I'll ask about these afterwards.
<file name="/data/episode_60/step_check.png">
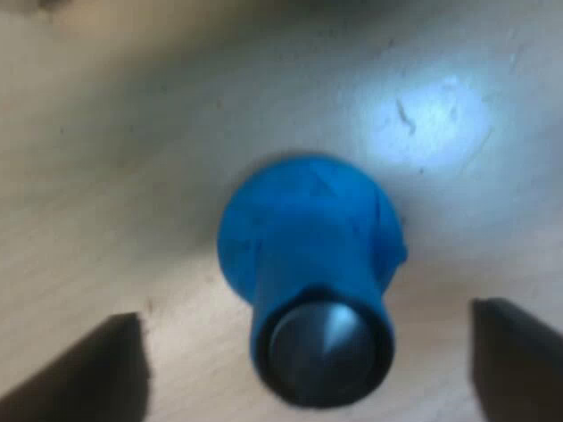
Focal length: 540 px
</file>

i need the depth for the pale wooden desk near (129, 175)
154 mm
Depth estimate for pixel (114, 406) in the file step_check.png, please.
94 mm
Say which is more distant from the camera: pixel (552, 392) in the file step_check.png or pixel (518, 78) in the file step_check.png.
pixel (518, 78) in the file step_check.png
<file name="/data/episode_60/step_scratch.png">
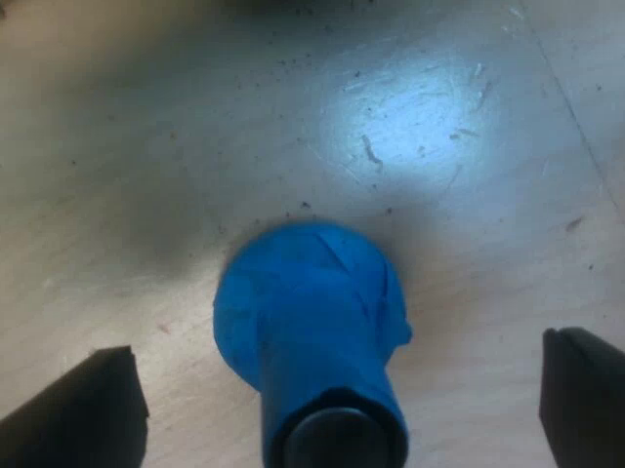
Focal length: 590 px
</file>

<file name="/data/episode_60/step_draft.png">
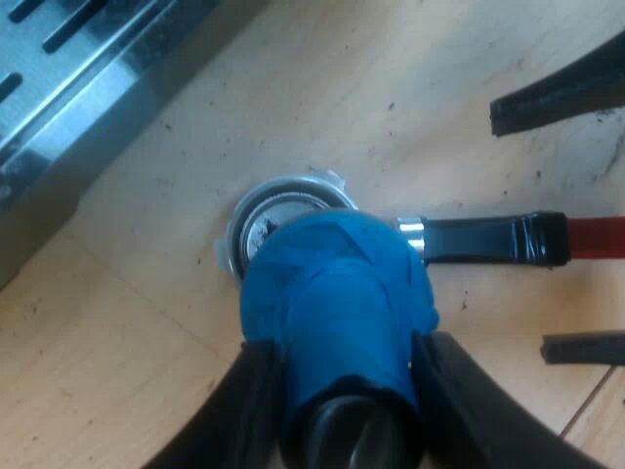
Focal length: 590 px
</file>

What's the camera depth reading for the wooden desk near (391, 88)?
298 mm
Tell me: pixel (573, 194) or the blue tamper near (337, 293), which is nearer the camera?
the blue tamper near (337, 293)
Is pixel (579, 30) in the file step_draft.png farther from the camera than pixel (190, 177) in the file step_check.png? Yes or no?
yes
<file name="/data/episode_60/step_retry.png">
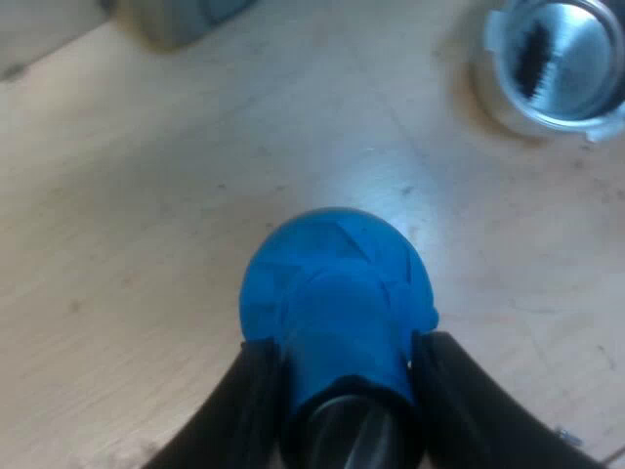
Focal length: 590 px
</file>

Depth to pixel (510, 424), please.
83 mm
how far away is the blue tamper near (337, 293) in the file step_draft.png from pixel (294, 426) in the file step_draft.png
38 mm
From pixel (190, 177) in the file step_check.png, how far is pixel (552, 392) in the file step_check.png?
106 mm
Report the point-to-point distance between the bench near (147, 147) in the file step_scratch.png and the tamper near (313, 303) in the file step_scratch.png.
60 mm
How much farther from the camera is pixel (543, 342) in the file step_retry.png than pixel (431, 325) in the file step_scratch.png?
84 mm
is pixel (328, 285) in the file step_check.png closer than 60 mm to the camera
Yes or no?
no
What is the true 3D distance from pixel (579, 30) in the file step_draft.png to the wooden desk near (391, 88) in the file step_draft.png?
113 mm
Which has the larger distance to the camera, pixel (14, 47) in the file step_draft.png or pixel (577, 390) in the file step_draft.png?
pixel (577, 390) in the file step_draft.png
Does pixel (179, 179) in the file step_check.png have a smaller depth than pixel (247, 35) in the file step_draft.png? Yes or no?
yes
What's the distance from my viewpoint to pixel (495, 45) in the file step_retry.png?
207 mm
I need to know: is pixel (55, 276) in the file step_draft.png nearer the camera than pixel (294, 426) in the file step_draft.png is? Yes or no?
no
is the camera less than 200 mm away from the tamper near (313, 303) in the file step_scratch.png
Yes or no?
yes
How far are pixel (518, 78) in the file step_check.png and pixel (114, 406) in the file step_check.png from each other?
127 mm
